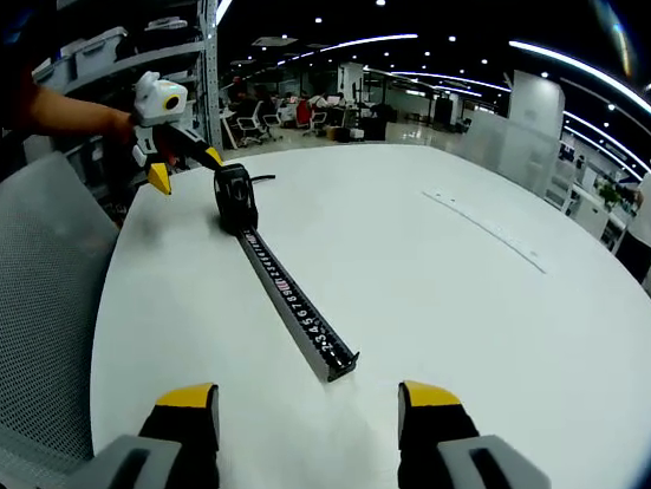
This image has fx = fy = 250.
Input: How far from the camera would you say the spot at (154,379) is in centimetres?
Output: 14.4 centimetres
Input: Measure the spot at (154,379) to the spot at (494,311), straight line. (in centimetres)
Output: 34.0 centimetres
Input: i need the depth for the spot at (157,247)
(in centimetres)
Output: 29.6 centimetres
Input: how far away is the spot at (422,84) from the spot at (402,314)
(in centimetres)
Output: 703.8 centimetres
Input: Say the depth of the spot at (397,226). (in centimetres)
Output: 36.1 centimetres
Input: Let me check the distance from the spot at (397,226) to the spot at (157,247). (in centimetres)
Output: 35.1 centimetres
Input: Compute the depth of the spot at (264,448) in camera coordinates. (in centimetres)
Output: 11.7 centimetres
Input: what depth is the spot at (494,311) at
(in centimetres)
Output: 22.5 centimetres
